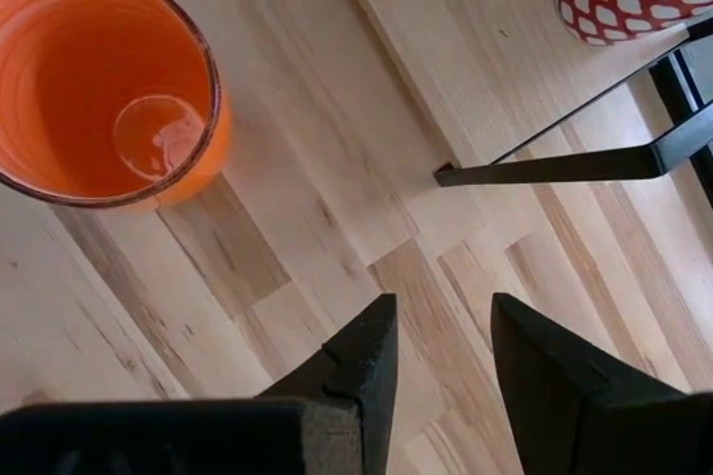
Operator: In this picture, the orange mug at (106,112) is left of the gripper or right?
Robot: left
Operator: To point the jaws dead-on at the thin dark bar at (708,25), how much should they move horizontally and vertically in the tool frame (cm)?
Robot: right 18.9 cm, then up 9.0 cm
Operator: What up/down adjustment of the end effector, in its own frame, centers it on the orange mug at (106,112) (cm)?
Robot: up 4.0 cm
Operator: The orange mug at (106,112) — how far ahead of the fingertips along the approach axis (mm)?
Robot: approximately 141 mm
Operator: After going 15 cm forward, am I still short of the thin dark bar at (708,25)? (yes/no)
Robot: yes
